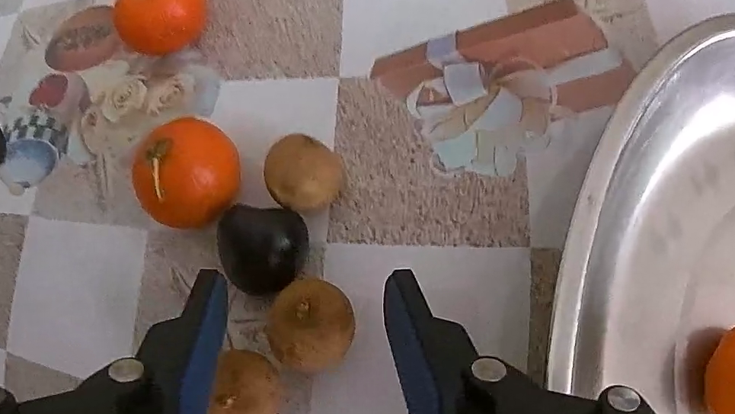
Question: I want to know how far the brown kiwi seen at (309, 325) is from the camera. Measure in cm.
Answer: Estimated at 11.8 cm.

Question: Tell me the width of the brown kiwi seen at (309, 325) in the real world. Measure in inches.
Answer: Maybe 0.9 in.

